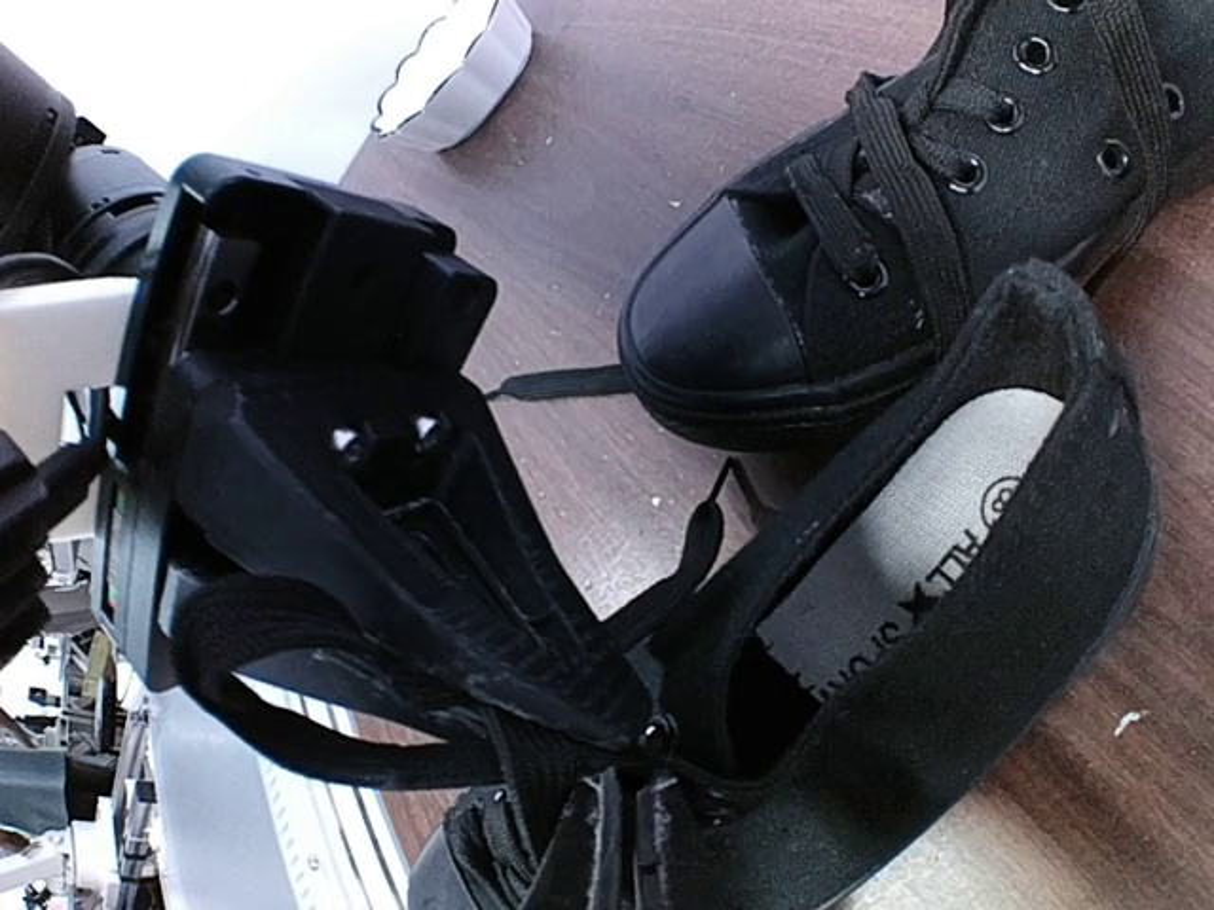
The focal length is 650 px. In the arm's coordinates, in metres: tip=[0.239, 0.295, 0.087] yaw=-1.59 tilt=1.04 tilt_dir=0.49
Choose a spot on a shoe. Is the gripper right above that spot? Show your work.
Shoe: at (1051, 122)
Where the gripper would land: (627, 795)
Error right in the image ≈ 0.097 m
Error up in the image ≈ 0.113 m
Image right, in the arm's axes = (cos(yaw), sin(yaw)) = (cos(-1.59), sin(-1.59)) = (-0.019, -1.000)
Image up, in the arm's axes = (-sin(yaw), cos(yaw)) = (1.000, -0.019)
Move = error right × image right + error up × image up = 0.097 × (-0.019, -1.000) + 0.113 × (1.000, -0.019) = (0.111, -0.099) m
Goal = tip + move = (0.239, 0.295) + (0.111, -0.099) = (0.350, 0.196) m
Length of the move = √(0.111² + (-0.099)²) = 0.149 m
Lined up (within 0.02 m)? 0.149 ≥ 0.02, so no
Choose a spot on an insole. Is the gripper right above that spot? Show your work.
Insole: at (903, 554)
Where the gripper would land: (627, 795)
Error right in the image ≈ 0.034 m
Error up in the image ≈ 0.044 m
Image right, in the arm's axes = (cos(yaw), sin(yaw)) = (cos(-1.59), sin(-1.59)) = (-0.019, -1.000)
Image up, in the arm's axes = (-sin(yaw), cos(yaw)) = (1.000, -0.019)
Move = error right × image right + error up × image up = 0.034 × (-0.019, -1.000) + 0.044 × (1.000, -0.019) = (0.043, -0.035) m
Goal = tip + move = (0.239, 0.295) + (0.043, -0.035) = (0.282, 0.260) m
Length of the move = √(0.043² + (-0.035)²) = 0.055 m
Lined up (within 0.02 m)? 0.055 ≥ 0.02, so no
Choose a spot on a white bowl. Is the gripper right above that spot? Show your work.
White bowl: at (469, 57)
Where the gripper would land: (627, 795)
Error right in the image ≈ -0.128 m
Error up in the image ≈ 0.372 m
Image right, in the arm's axes = (cos(yaw), sin(yaw)) = (cos(-1.59), sin(-1.59)) = (-0.019, -1.000)
Image up, in the arm's axes = (-sin(yaw), cos(yaw)) = (1.000, -0.019)
Move = error right × image right + error up × image up = -0.128 × (-0.019, -1.000) + 0.372 × (1.000, -0.019) = (0.374, 0.121) m
Goal = tip + move = (0.239, 0.295) + (0.374, 0.121) = (0.613, 0.416) m
Length of the move = √(0.374² + 0.121²) = 0.393 m
Lined up (within 0.02 m)? 0.393 ≥ 0.02, so no
